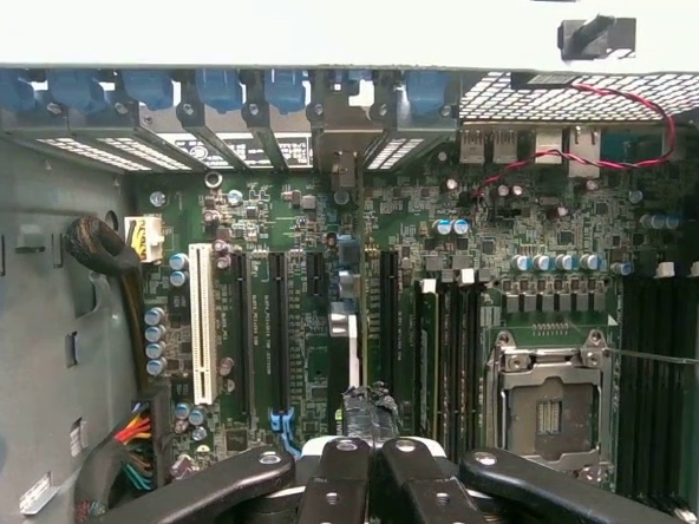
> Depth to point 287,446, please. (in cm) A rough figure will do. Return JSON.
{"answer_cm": 26}
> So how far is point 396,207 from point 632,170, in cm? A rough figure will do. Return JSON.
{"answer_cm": 14}
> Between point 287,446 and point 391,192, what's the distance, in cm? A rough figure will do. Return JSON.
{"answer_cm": 15}
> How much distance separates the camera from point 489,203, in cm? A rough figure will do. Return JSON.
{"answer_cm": 26}
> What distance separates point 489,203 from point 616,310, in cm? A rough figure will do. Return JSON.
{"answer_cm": 10}
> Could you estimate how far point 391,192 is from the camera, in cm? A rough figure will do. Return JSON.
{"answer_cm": 26}
